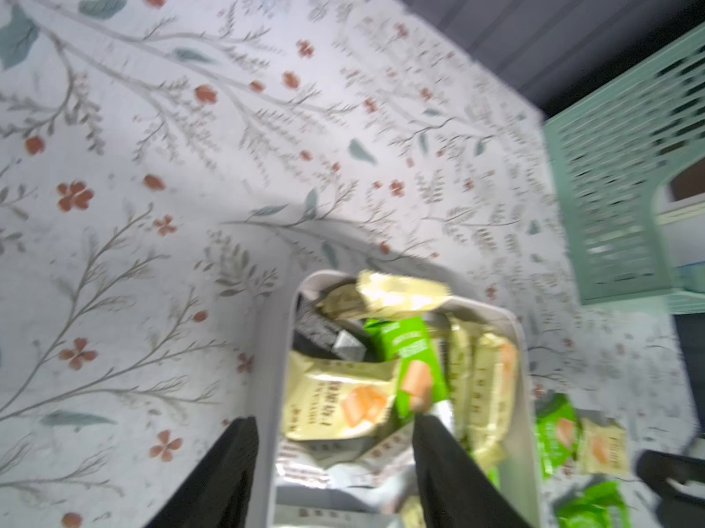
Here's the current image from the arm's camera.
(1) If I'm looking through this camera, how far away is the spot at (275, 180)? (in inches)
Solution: That's 8.6 in.
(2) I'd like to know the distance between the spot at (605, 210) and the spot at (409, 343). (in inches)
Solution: The distance is about 14.1 in.
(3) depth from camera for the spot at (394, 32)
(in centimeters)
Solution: 33.9 cm, roughly.
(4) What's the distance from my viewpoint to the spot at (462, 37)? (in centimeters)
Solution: 42.2 cm or so.
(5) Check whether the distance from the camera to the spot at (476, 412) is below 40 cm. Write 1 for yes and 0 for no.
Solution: 1
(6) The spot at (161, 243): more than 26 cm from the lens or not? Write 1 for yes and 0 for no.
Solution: 0
